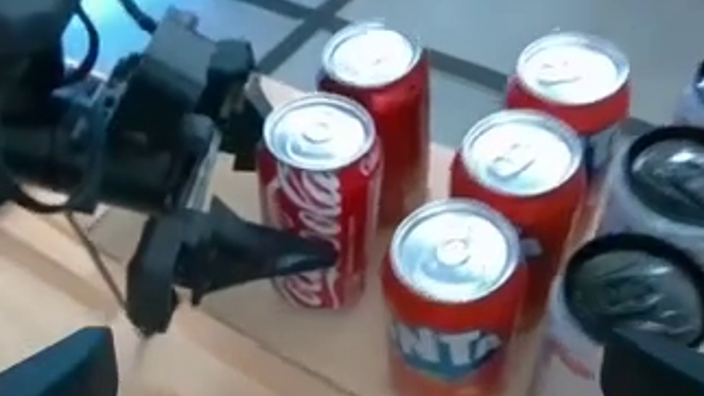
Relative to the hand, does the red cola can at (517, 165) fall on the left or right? right
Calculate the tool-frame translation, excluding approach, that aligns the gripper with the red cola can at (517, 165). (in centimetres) right by 8.6cm and down by 2.7cm
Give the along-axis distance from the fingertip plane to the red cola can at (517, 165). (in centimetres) 23.7cm
